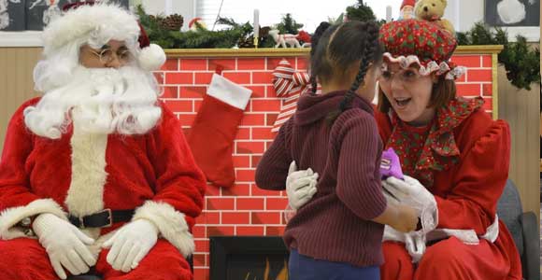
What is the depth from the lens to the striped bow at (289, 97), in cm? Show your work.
Opposite edges: (280, 60), (278, 129)
Physical size across the line of sight ~ 33.8 cm
Apparent size = sqrt((280 - 278)**2 + (129 - 60)**2) = 69 px
Focal length ~ 710 px
Distance from the camera = focal length * physical size / apparent size = 710 * 33.8 / 69 = 347.8 cm
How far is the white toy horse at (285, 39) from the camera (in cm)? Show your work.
Opposite edges: (269, 31), (301, 46)
Physical size across the line of sight ~ 17.6 cm
Apparent size = sqrt((301 - 269)**2 + (46 - 31)**2) = 35 px
Distance from the camera = focal length * physical size / apparent size = 710 * 17.6 / 35 = 357.0 cm
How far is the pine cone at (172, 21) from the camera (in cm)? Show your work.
Opposite edges: (161, 22), (183, 22)
Physical size across the line of sight ~ 11.5 cm
Apparent size = 183 - 161 = 22 px
Distance from the camera = focal length * physical size / apparent size = 710 * 11.5 / 22 = 371.1 cm
